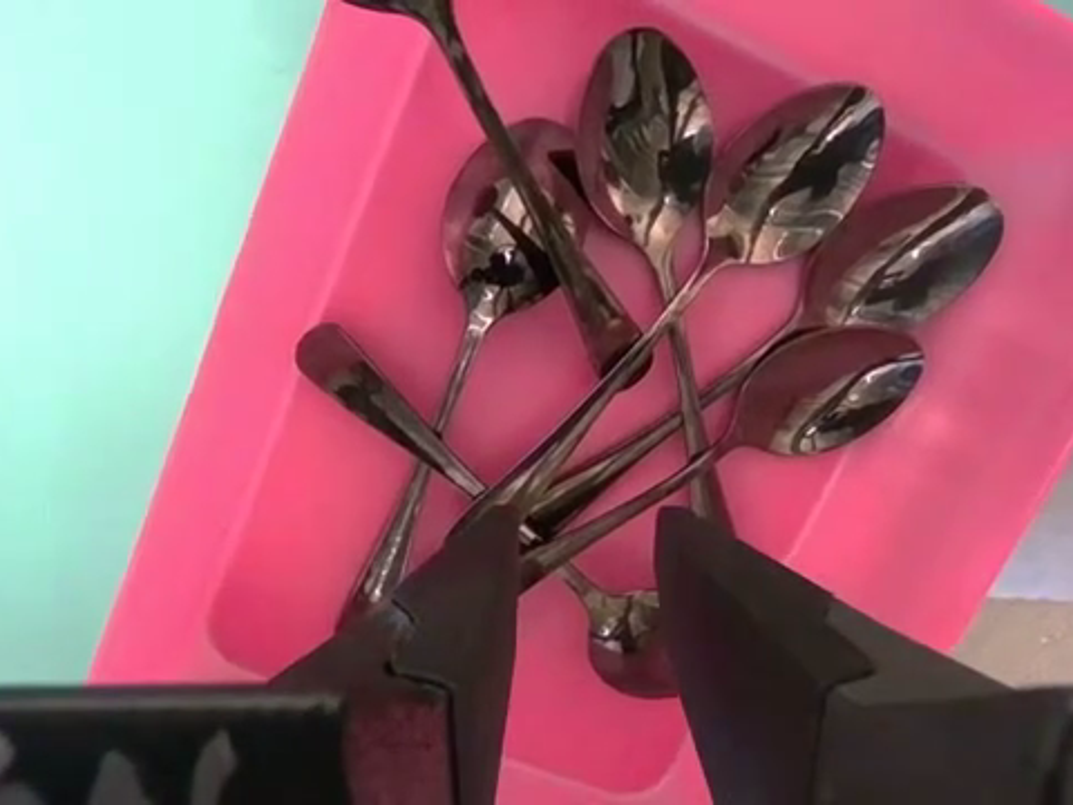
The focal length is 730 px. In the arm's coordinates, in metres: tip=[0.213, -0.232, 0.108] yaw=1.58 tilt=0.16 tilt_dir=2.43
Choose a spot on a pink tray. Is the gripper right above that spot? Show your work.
Pink tray: pixel (1053, 294)
Spot straight below the gripper: (519, 391)
Error right in the picture ~ 0.132 m
Error up in the picture ~ 0.030 m
Picture right, in the arm's axes = (cos(yaw), sin(yaw)) = (cos(1.58), sin(1.58)) = (-0.009, 1.000)
Picture up, in the arm's axes = (-sin(yaw), cos(yaw)) = (-1.000, -0.009)
Move = error right * picture right + error up * picture up = 0.132 * (-0.009, 1.000) + 0.030 * (-1.000, -0.009) = (-0.031, 0.132) m
Target = tip + move = (0.213, -0.232) + (-0.031, 0.132) = (0.182, -0.100) m
Distance to move = sqrt((-0.031)**2 + 0.132**2) = 0.136 m
Lined up (within 0.02 m)? 0.136 >= 0.02, so no
